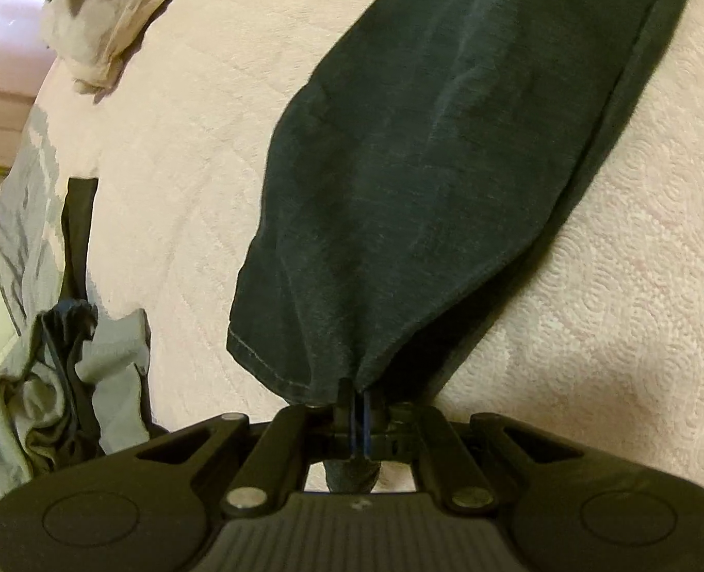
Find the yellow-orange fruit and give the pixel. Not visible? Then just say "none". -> none
Give the pixel coordinates of the bed. Not visible? Then just say "none". -> (654, 277)
